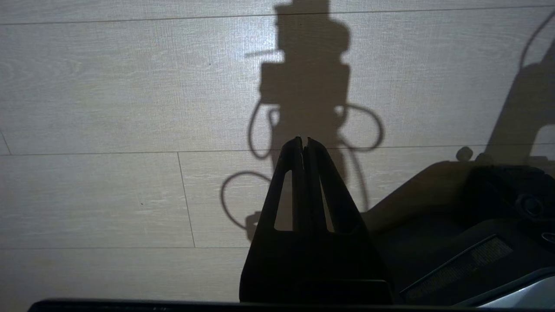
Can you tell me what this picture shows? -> A black two-fingered gripper is held over a pale wood-look floor, with shadows of the equipment and its looping cables cast across the planks and some dark equipment at the lower right.
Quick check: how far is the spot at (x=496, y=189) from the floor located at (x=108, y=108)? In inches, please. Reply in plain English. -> Roughly 23.4 inches in a straight line.
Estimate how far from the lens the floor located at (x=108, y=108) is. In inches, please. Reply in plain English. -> Looks like 17.2 inches.
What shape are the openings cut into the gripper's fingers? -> Long and narrow, tapering toward the tips
